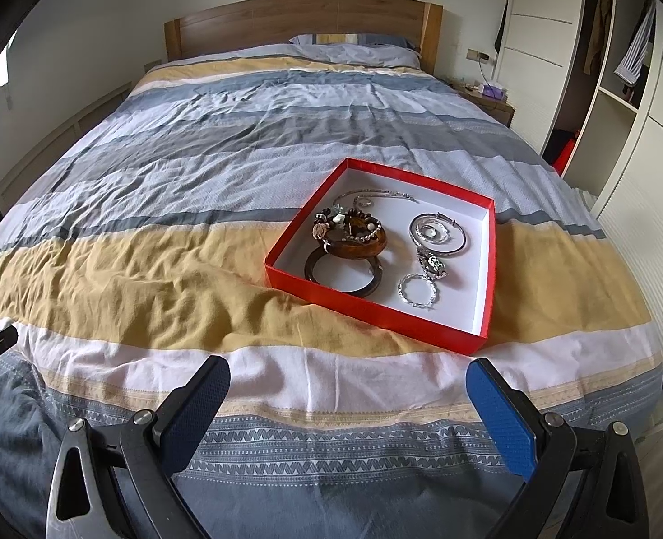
Q: How far off is the red box near <379, 308> from the spot at <343, 298>, in centimeters? Answer in JSON.
A: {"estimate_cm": 3.1}
Q: Do you think the red box near <379, 308> or the spot at <156, 249> is closer to the camera? Answer in JSON.
A: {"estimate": "red box near <379, 308>"}
Q: Between the bed near <161, 259> and the spot at <303, 165>, which is at greater depth? Answer in JSON.
A: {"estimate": "spot at <303, 165>"}
Q: Does the spot at <411, 300> appear deeper in the image than the spot at <506, 392>? Answer in JSON.
A: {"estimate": true}
Q: Tell me the depth offset from the spot at <343, 298> to the spot at <291, 235>. Measure in centimeters. Answer in JSON.
A: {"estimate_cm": 5.0}
